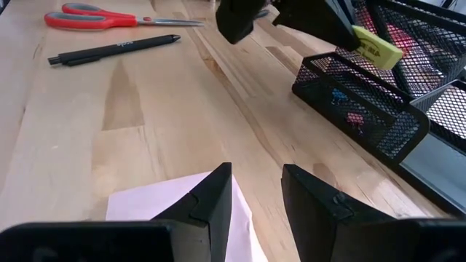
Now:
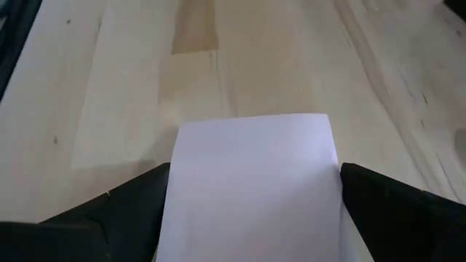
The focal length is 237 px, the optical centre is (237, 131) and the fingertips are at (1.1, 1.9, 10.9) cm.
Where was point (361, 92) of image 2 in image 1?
[254, 146]
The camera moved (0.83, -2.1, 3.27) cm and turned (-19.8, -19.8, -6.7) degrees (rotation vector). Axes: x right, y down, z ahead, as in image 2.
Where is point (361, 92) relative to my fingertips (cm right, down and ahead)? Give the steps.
Same point in image 1: (254, 146)
Lens distortion: small
With the camera's turn undone = (254, 146) rotated by (19.8, 19.8, 6.7) degrees = (348, 67)
Disparity in y = 67 - 92 = -25 px
Pixels from centre = 67 - 131 = -64 px
Depth = (focal length * move down - pixels from centre * move ahead) / disparity = (237 * (-2.1) - (-64) * 3.27) / (-25) = (-497.7 - (-209.28)) / (-25) = -288.42 / (-25) = 11.5 cm
Right of the camera = (x - centre x) * depth / focal length = (361 - 237) * 11.5 / 237 = 6.0 cm
Down from the camera = (y - centre y) * depth / focal length = (92 - 131) * 11.5 / 237 = -1.9 cm
Offset = (right, down, depth) - fingertips = (6.0, -1.9, 11.5) - (1.1, 1.9, 10.9) = (4.9, -3.8, 0.6) cm
Between the fingers? no
